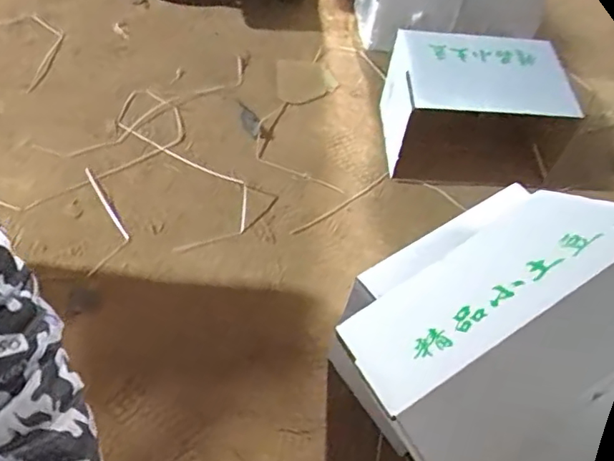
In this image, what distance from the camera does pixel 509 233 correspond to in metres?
0.850

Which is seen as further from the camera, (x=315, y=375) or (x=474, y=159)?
(x=474, y=159)

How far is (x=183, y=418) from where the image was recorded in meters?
1.051

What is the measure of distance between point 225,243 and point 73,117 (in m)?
0.617

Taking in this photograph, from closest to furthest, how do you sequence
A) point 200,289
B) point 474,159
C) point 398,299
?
point 398,299
point 200,289
point 474,159

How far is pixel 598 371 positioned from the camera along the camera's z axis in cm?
63.4

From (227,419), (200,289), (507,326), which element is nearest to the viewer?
(507,326)

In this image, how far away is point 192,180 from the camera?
1.386 m

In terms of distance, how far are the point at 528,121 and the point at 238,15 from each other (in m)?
0.904

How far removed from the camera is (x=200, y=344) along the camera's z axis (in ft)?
3.713

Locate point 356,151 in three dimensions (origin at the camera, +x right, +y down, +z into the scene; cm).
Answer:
(12.8, -20.3, 147.0)

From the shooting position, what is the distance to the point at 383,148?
1512 mm

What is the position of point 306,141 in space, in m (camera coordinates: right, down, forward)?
(-0.001, -0.236, 1.517)

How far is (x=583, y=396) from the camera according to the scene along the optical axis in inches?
25.37

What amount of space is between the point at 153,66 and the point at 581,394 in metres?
1.353

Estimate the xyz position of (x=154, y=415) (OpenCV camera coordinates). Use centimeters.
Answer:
(-27.9, 33.8, 104.6)

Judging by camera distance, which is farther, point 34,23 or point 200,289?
point 34,23

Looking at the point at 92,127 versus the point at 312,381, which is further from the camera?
the point at 92,127

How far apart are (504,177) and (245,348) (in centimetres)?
76.2

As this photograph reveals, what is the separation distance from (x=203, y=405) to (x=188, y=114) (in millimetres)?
749

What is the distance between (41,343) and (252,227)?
101.4 cm

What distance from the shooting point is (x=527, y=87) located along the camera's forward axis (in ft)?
4.303

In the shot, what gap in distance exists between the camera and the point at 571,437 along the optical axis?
2.183ft
